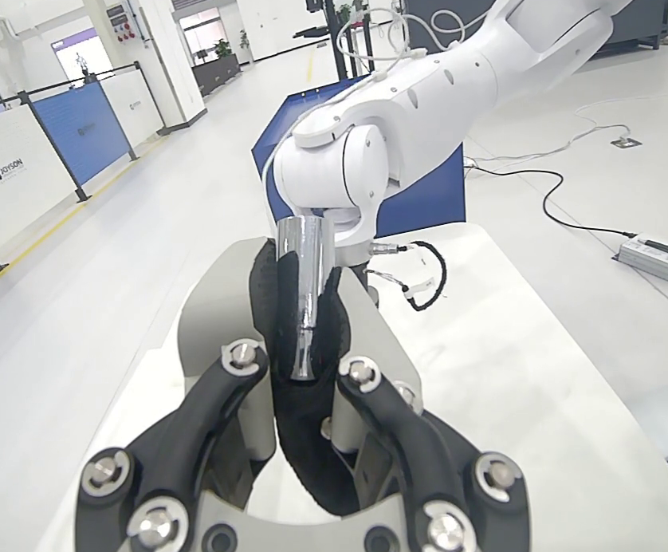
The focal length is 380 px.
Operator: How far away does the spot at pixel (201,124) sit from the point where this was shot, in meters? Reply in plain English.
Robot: Roughly 5.91 m.
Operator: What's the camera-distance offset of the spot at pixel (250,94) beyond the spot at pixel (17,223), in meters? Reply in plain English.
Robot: Approximately 3.71 m.
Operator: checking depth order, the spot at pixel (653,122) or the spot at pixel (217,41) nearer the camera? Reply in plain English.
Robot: It looks like the spot at pixel (653,122) is nearer.
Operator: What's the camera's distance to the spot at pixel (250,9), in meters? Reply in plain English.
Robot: 6.34 m from the camera.
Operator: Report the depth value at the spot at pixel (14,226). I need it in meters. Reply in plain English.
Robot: Depth: 3.07 m.
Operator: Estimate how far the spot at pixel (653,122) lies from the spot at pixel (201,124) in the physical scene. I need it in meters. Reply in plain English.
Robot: 5.60 m or so.
